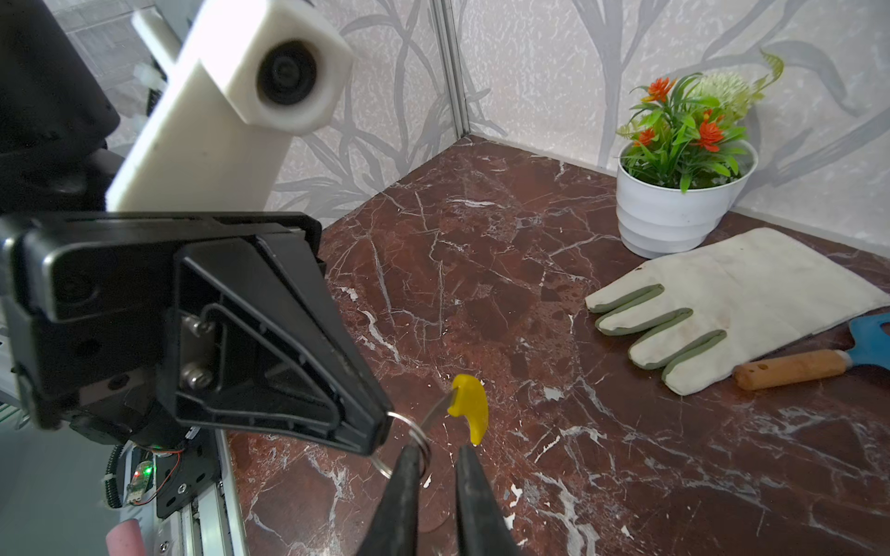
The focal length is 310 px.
Approach-axis distance from fingertips to the pale cloth glove, please. -> 0.236 metres.
Sideways, where's the pale cloth glove compared to the fingertips? -> Right 0.337 metres.
